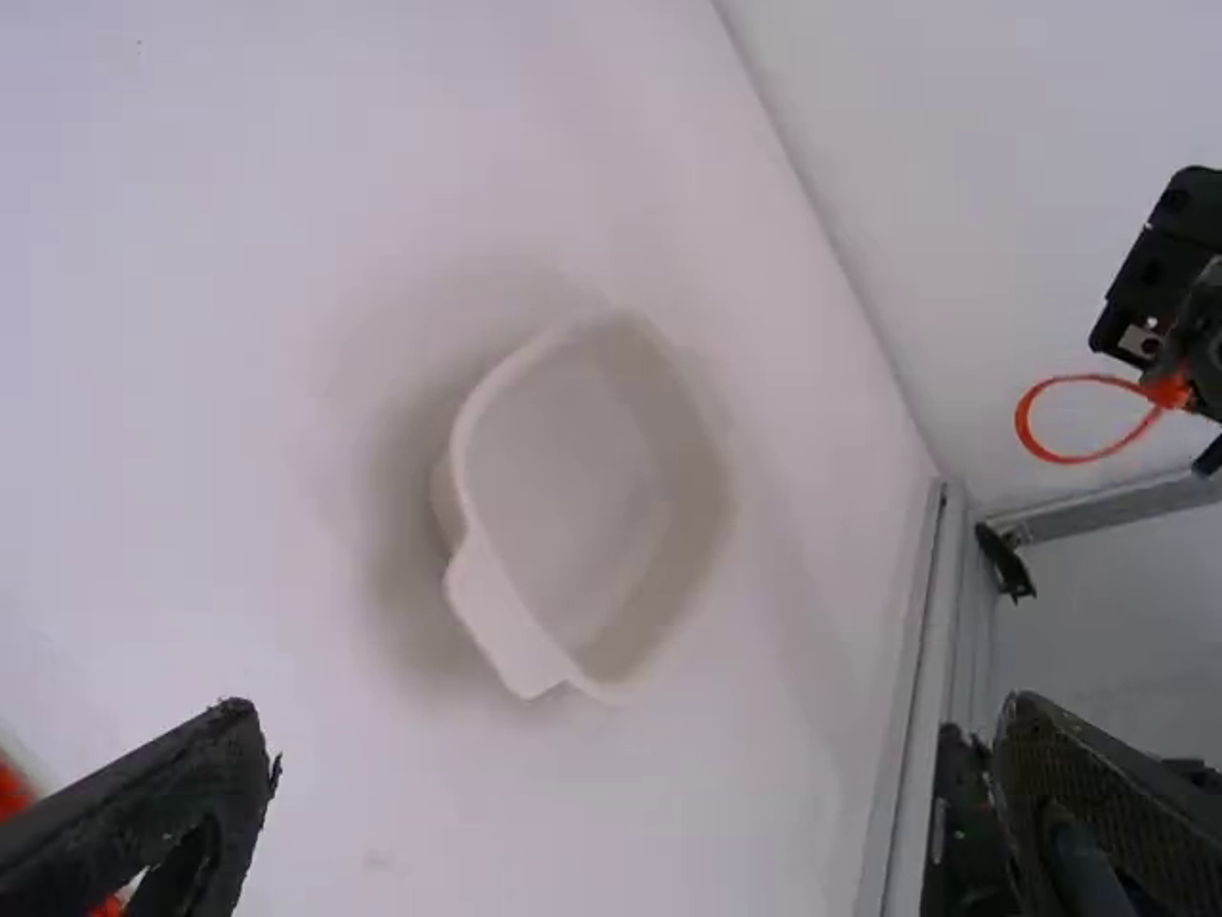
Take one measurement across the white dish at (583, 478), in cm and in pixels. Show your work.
Physical span: about 14.4 cm
Edges: (502, 363), (653, 657)
Apparent span = sqrt((653 - 502)^2 + (657 - 363)^2) = 331 px
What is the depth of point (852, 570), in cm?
63.0
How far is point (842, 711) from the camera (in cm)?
53.3
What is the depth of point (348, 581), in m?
0.260
